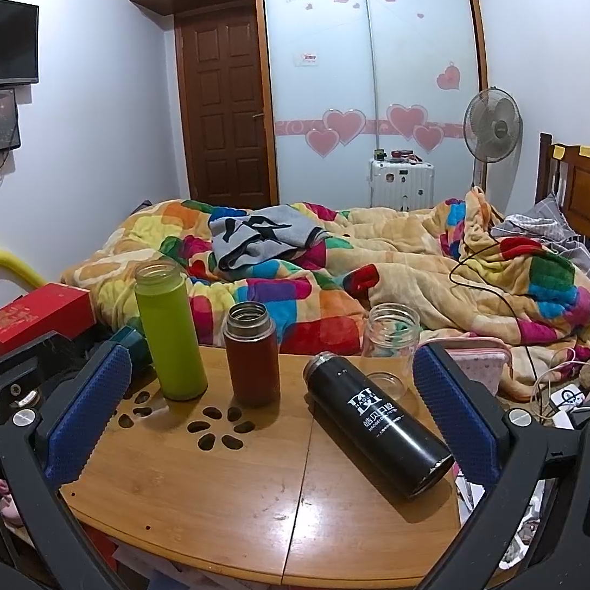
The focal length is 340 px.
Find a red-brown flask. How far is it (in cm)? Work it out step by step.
Pixel: (251, 354)
Edges: (227, 358), (278, 350)
Span in the image = √((278 - 227)² + (358 - 350)²) = 52 px
True span ≈ 5.8 cm
Depth = focal length × true span / span in the image = 340 × 5.8 / 52 = 37.9 cm
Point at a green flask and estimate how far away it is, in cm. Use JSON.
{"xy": [170, 332], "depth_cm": 36.8}
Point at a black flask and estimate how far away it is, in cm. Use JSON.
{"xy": [378, 422], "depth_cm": 28.5}
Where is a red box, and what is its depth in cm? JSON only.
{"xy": [36, 318], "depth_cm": 57.7}
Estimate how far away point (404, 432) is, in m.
0.264
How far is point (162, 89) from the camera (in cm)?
264.8
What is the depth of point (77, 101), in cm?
162.3
